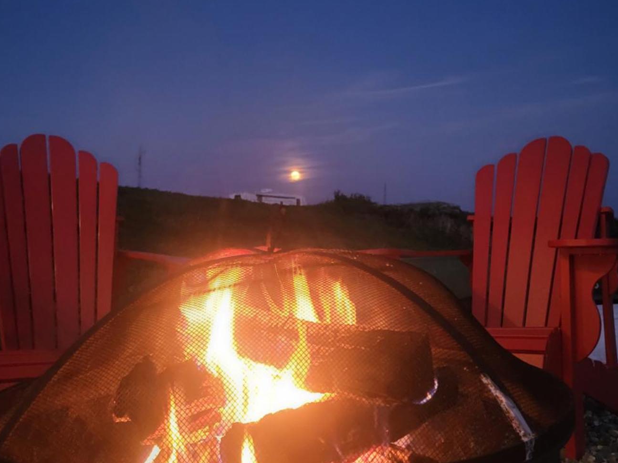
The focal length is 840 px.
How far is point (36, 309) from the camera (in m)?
2.311
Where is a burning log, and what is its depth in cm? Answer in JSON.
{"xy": [329, 429], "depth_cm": 119.3}
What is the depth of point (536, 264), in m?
2.470
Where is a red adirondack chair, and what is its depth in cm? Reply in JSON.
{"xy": [549, 267], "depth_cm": 243.9}
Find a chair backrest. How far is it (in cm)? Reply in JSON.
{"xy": [47, 241], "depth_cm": 234.9}
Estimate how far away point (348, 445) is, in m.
1.197
